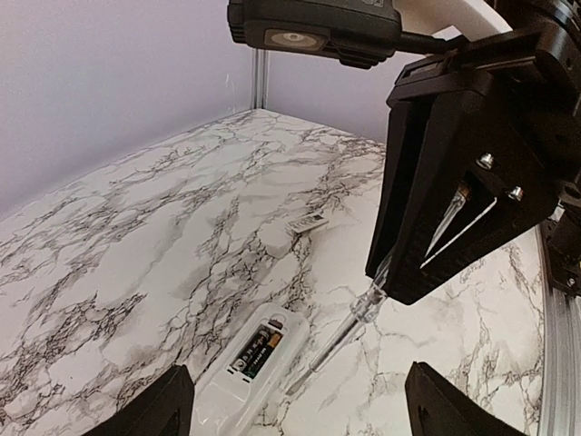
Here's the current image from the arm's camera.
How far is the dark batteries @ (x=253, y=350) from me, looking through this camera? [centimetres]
21.9 cm
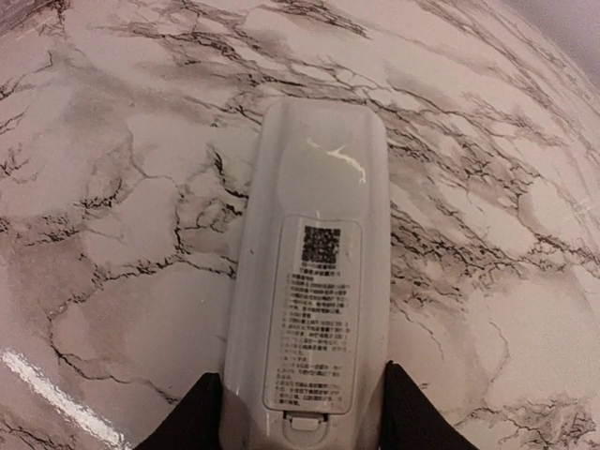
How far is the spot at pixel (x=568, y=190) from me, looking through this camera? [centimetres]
18.1 cm
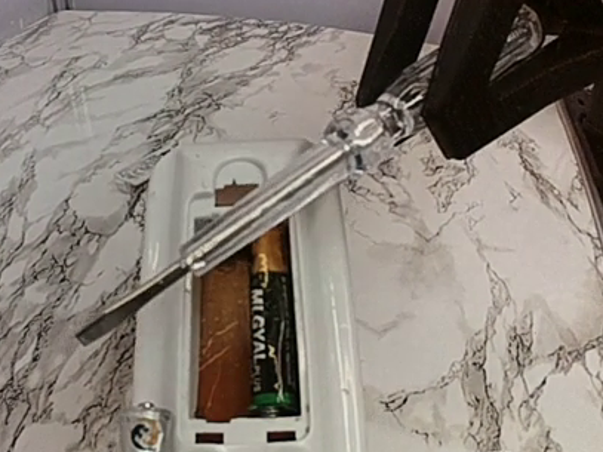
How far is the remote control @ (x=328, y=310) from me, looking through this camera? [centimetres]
10.5 cm
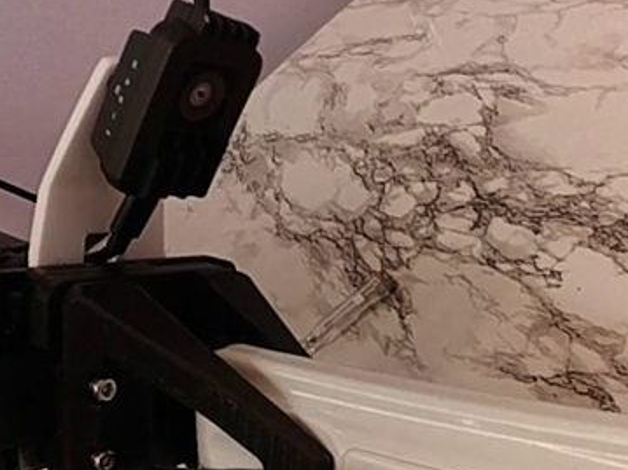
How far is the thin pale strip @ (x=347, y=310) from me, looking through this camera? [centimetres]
37.3 cm
